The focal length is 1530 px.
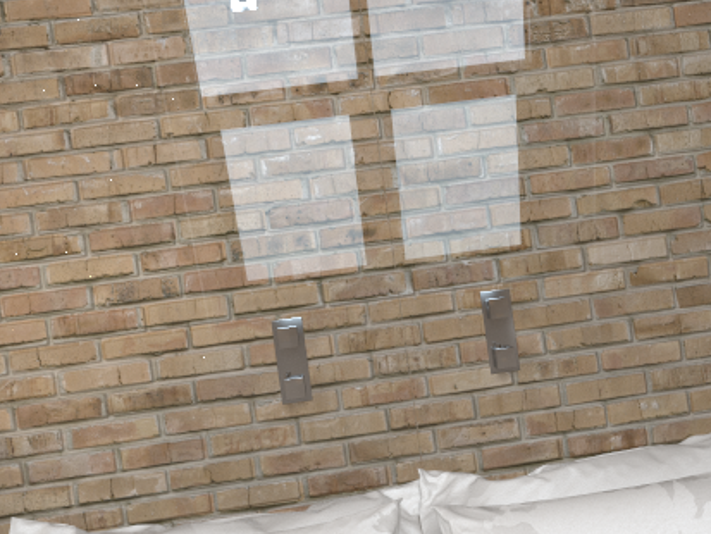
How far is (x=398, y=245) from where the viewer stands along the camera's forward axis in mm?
3521

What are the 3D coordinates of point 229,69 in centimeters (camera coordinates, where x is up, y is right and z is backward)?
(45, -28, -352)

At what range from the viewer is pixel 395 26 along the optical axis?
3532mm

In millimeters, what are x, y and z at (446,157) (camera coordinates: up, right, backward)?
(253, 212, -3528)

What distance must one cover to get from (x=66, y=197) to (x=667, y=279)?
4.54ft

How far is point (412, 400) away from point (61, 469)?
2.61ft

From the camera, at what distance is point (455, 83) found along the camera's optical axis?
11.6 feet

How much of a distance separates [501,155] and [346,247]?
0.42 metres

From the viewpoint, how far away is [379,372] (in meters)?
3.52

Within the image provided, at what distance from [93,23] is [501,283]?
1.09 m

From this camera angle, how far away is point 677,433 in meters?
3.52

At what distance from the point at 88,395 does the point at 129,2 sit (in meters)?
0.89

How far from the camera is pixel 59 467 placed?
3.50 meters

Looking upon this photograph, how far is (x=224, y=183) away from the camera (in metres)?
3.52

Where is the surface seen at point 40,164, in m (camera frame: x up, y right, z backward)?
(0.23, -0.70, -3.51)

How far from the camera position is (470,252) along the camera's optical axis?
3.52 meters

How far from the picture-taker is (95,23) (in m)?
3.52

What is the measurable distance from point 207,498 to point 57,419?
38cm
